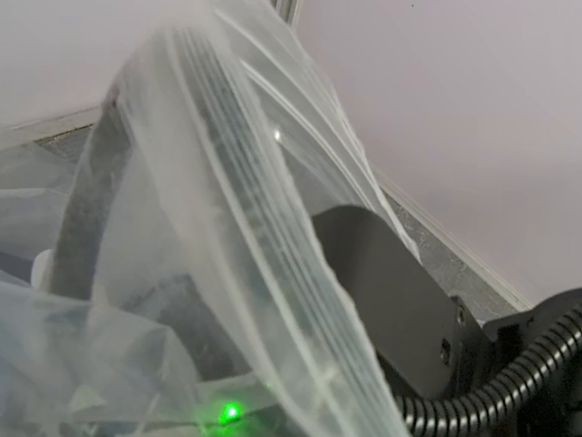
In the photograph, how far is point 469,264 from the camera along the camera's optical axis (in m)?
0.647

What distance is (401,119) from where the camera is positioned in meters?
0.694

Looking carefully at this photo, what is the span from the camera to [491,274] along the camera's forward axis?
25.58 inches

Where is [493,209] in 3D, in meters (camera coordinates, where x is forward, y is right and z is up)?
(0.640, 0.268, 0.011)

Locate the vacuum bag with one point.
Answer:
[250,216]

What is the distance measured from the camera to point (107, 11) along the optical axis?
2.150 ft

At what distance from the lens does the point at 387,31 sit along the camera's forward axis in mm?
665

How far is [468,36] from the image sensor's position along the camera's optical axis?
1.935 feet

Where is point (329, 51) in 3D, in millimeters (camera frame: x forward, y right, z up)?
(742, 61, 220)

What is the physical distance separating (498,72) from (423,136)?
0.447 ft

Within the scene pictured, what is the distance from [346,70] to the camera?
2.399ft

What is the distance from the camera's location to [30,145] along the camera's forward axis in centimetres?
61.9

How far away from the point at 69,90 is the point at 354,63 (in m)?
0.340
